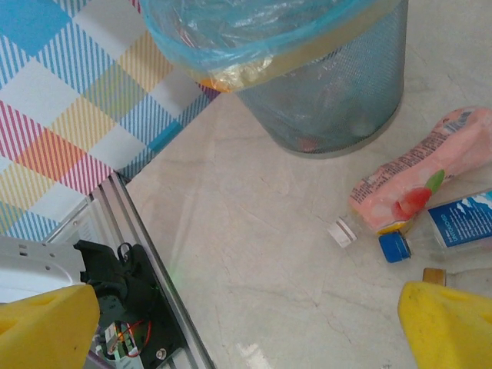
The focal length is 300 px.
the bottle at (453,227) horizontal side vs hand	right
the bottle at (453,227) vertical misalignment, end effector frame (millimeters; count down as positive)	88
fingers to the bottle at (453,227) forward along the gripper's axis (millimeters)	169
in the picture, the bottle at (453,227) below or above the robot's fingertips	above
